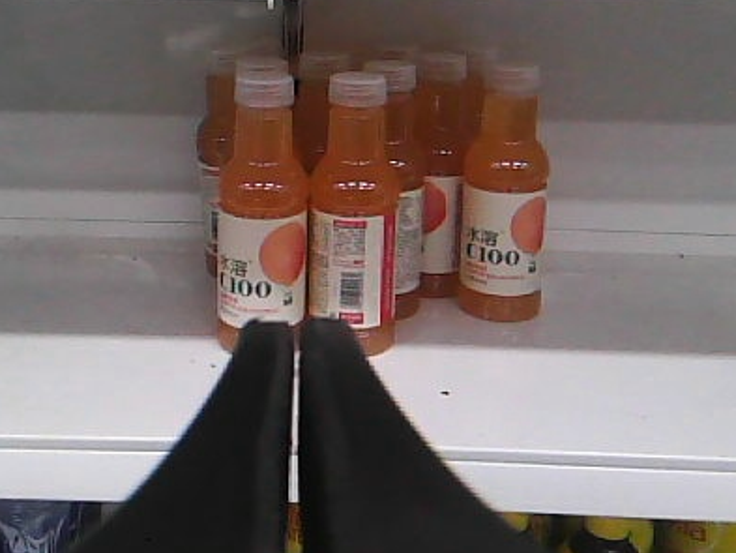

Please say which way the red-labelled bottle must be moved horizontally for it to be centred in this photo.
left

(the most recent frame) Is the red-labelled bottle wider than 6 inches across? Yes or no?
no

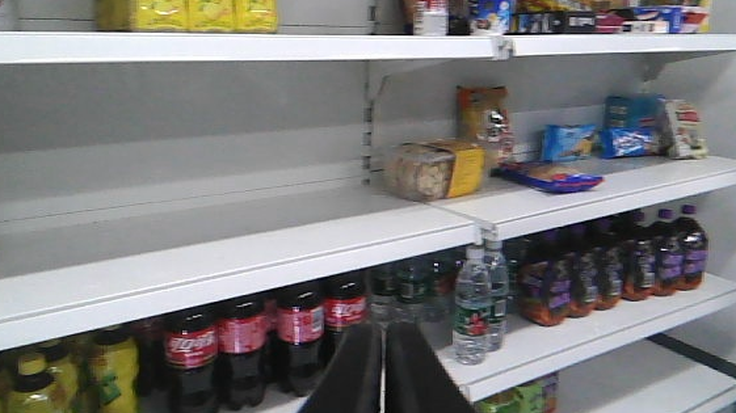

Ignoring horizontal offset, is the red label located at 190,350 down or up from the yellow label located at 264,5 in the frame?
down

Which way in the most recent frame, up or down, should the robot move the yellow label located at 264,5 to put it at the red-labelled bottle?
down

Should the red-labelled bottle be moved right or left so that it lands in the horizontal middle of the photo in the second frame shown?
right

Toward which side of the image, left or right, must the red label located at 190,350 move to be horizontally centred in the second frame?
right

